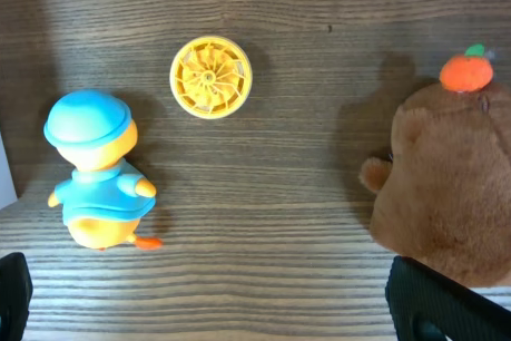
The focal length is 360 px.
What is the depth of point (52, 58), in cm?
25.8
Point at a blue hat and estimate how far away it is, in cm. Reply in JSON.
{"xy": [89, 116], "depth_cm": 21.5}
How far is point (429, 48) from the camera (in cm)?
23.4
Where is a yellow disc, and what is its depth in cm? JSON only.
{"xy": [210, 68], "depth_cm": 22.5}
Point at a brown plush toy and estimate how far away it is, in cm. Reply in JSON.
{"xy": [473, 213], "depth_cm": 17.2}
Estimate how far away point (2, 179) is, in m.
0.267
